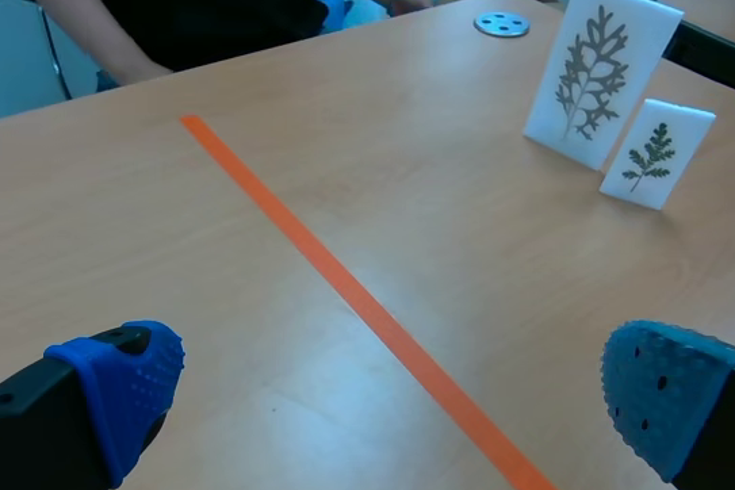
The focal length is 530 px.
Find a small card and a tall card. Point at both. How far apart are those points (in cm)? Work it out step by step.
Small card: pixel (657, 152), depth ≈ 45.9 cm
Tall card: pixel (601, 73), depth ≈ 47.8 cm
Difference in the image plane ≈ 8.7 cm
Depth difference = 47.8 - 45.9 = 1.9 cm
Total distance = √(difference in the image plane² + depth difference²) = √(8.7² + 1.9²) = 8.9 cm
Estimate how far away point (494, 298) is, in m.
0.412
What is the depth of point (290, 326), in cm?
38.5
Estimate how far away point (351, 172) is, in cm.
50.5
